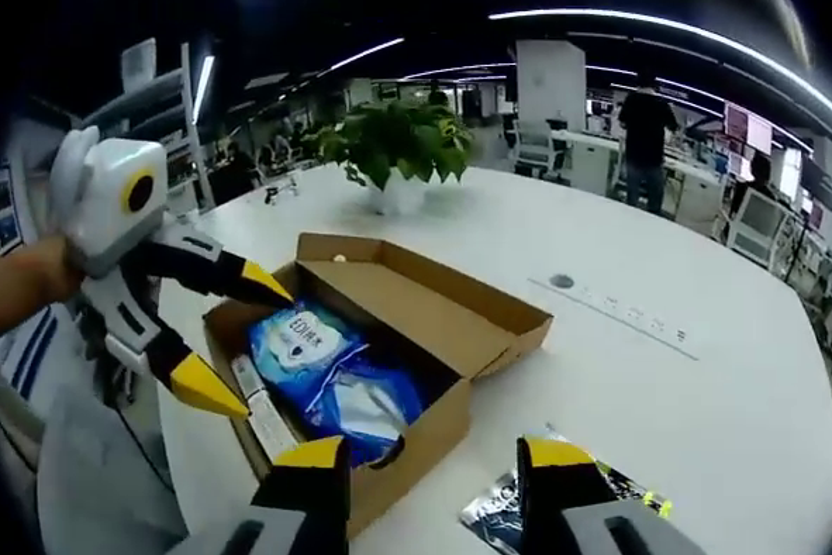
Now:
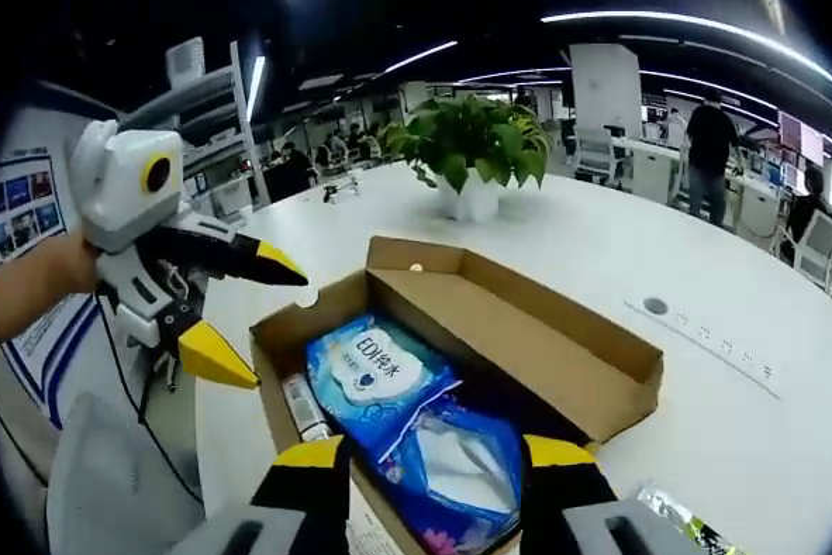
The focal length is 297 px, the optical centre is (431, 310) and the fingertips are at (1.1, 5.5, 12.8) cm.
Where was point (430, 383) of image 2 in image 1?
[344, 348]
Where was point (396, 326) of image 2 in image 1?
[321, 307]
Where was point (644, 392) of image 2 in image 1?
[520, 342]
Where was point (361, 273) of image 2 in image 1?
[292, 265]
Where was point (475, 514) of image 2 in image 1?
[376, 443]
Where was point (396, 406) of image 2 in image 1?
[320, 369]
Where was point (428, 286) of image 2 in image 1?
[349, 273]
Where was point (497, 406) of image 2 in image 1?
[396, 360]
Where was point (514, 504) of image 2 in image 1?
[407, 434]
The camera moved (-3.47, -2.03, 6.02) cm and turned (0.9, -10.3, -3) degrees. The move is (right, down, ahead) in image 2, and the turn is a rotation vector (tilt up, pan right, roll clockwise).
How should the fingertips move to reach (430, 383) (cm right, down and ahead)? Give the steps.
In image 1: (344, 348)
Lens distortion: small
Corrected for the turn = (344, 348) rotated by (-0.9, 10.3, 3) degrees = (398, 348)
Shift in y = 348 - 383 = -35 px
Pixels from centre = 348 - 310 = 38 px
Depth = (focal length * move down - pixels from centre * move ahead) / shift = (297 * (-2.03) - 38 * 6.02) / (-35) = (-602.91 - 228.76) / (-35) = -831.67 / (-35) = 23.8 cm
Right of the camera: about -0.2 cm
Down from the camera: about 6.0 cm
From the fingertips = (right, down, depth) - fingertips = (-0.2, 6.0, 23.8) - (1.1, 5.5, 12.8) = (-1.3, 0.5, 11.0) cm
Would closing now pinch that exact spot? no
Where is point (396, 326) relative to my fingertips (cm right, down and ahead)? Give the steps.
In image 1: (321, 307)
Lens distortion: small
Corrected for the turn = (321, 307) rotated by (-0.9, 10.3, 3) degrees = (379, 308)
Shift in y = 308 - 326 = -18 px
Pixels from centre = 308 - 310 = -2 px
Depth = (focal length * move down - pixels from centre * move ahead) / shift = (297 * (-2.03) - (-2) * 6.02) / (-18) = (-602.91 - (-12.04)) / (-18) = -590.87 / (-18) = 32.8 cm
Right of the camera: about -4.0 cm
Down from the camera: about 1.7 cm
From the fingertips = (right, down, depth) - fingertips = (-4.0, 1.7, 32.8) - (1.1, 5.5, 12.8) = (-5.1, -3.8, 20.0) cm
Would closing now pinch that exact spot? no
